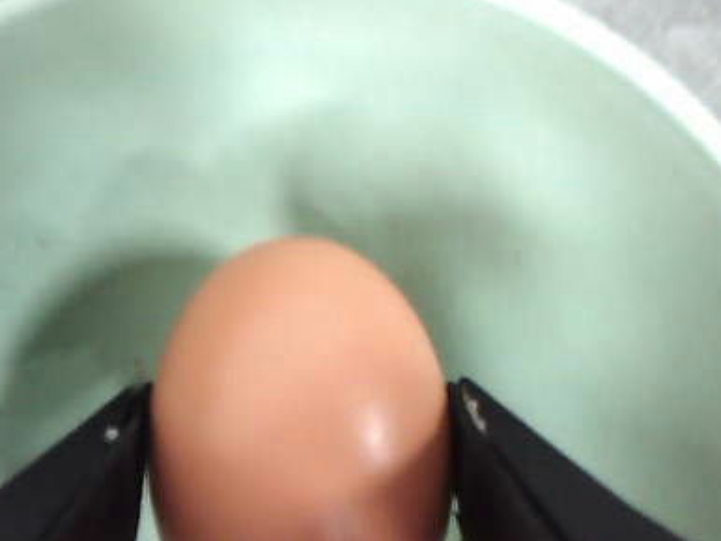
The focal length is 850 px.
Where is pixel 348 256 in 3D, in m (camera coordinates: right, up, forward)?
(-0.002, 0.002, 0.123)

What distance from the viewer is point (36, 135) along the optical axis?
0.111 metres

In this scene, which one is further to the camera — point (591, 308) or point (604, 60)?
point (591, 308)

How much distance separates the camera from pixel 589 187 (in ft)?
0.398

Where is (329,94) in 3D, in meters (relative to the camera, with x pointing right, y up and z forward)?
(-0.005, 0.026, 0.124)

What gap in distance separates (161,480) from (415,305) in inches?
2.28

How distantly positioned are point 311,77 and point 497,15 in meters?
0.029

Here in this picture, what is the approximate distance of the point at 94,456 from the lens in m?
0.102

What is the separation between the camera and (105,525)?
0.332 ft

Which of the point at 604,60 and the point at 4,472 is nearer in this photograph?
the point at 604,60

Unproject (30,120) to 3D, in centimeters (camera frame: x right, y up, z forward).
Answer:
(-4.3, 2.0, 10.8)

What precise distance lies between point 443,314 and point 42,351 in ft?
0.222

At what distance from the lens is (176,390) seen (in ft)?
0.359

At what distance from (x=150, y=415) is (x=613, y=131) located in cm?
7.3

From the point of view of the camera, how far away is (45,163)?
0.116 meters

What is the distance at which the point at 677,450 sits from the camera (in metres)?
0.123

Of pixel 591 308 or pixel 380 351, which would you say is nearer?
pixel 380 351

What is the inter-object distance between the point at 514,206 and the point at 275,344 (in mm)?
46

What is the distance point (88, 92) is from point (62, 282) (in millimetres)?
38

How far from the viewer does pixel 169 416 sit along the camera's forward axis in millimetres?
110

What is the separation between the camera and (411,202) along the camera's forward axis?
140 millimetres
